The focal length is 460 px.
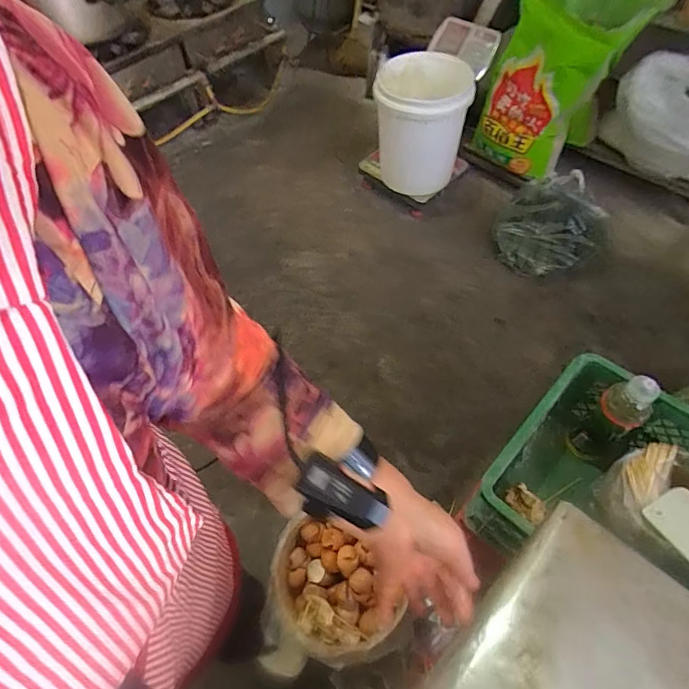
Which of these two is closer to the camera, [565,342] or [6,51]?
[6,51]

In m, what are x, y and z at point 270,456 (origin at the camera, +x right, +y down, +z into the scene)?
(-0.058, 0.088, 0.360)

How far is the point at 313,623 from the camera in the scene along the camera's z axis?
85.8 centimetres

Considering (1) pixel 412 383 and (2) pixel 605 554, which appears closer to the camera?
(2) pixel 605 554

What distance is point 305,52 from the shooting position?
7.643ft

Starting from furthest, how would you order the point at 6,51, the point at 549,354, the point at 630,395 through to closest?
the point at 549,354, the point at 630,395, the point at 6,51

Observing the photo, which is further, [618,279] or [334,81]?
[334,81]

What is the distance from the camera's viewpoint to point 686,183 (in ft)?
5.52

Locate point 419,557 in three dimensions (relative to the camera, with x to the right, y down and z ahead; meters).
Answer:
(0.070, 0.199, 0.428)

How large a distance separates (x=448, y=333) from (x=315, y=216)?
77.1 centimetres

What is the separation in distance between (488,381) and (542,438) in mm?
472

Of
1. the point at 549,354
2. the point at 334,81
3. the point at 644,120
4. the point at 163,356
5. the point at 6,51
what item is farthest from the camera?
the point at 334,81

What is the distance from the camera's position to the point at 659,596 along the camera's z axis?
0.42 metres

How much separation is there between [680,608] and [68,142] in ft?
1.84

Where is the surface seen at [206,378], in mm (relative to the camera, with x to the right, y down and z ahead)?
(-82, 20, 272)

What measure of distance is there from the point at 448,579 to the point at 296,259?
1410 mm

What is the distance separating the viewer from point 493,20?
1.85 m

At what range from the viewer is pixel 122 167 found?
176 millimetres

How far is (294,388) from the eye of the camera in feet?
1.23

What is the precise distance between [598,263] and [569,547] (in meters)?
1.34

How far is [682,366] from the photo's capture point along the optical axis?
140.9 cm

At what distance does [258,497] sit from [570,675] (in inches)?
34.36

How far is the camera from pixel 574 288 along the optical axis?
1.54 metres
